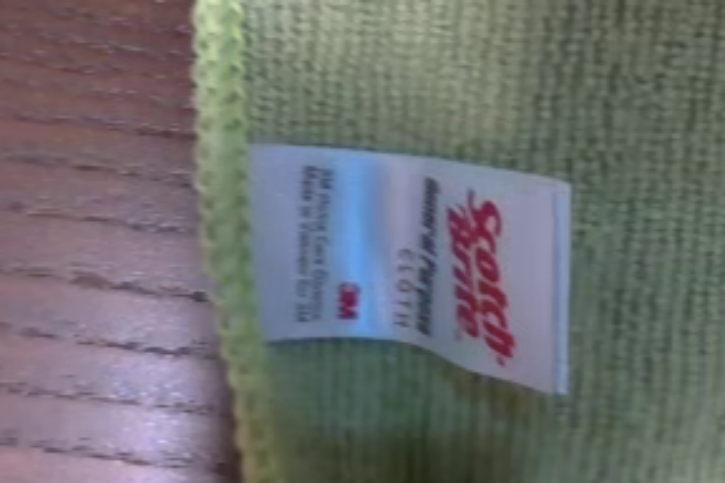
> Teleop here, how wide is the white tag so I can set the jaws? Reply in plain English.
It's about 0.021 m across.
> Measure the white tag for me, longest side. Reply in plain English.
around 0.036 m
> What distance is the white tag from the camera at? Reply in plain English.
Around 0.093 m.
